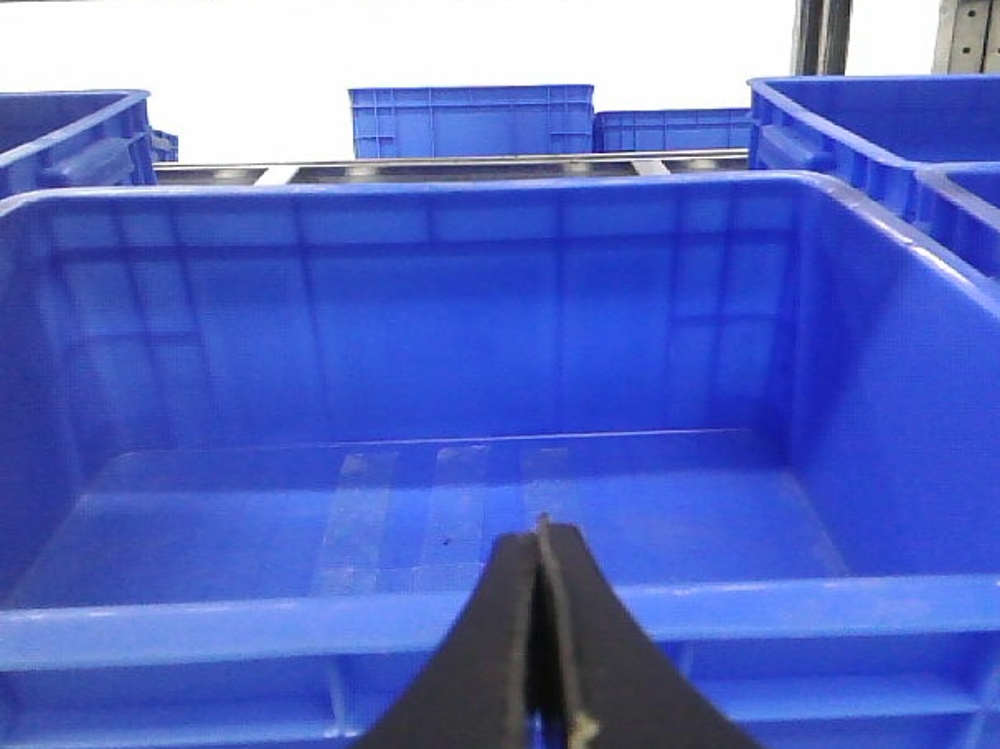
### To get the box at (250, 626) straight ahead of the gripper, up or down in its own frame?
down

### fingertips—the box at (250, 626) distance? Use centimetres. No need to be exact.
7

